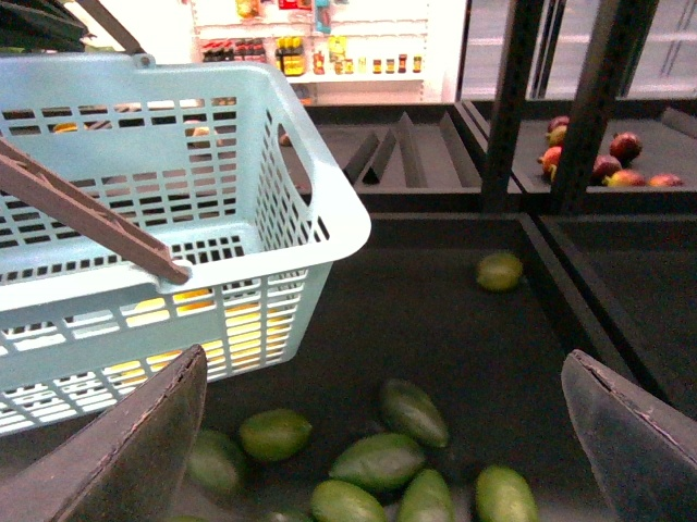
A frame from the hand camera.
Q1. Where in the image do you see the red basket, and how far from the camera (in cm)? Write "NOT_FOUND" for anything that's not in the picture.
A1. NOT_FOUND

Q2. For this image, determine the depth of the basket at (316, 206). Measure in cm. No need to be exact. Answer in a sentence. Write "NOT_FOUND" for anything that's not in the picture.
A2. Its depth is about 34 cm.

